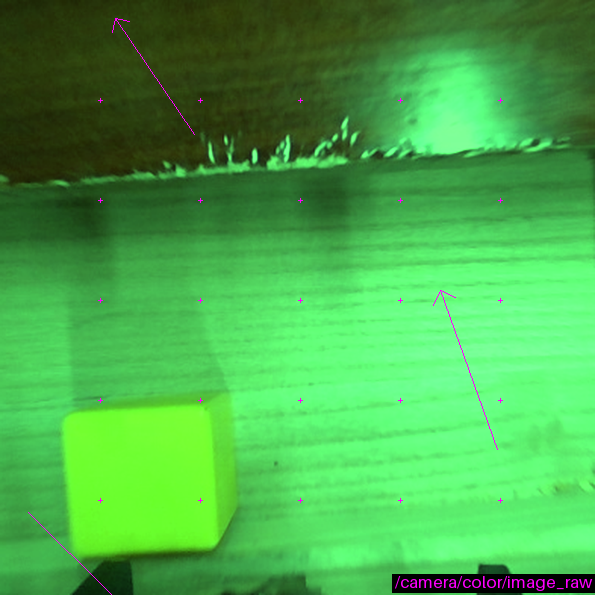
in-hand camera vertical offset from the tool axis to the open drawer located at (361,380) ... Up: 4.4 cm.
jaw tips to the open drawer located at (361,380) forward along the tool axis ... 8.5 cm.
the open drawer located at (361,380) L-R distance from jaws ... Right: 1.7 cm.
